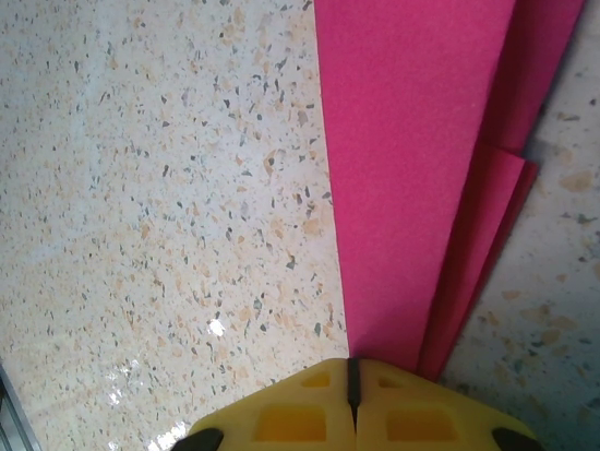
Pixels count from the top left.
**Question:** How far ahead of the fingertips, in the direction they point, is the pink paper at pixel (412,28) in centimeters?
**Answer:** 1.2

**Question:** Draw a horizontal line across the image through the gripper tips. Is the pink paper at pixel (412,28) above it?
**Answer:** yes

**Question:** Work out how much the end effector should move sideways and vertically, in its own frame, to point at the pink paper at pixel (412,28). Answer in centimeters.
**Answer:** 0.9 to the right, then 7.0 up

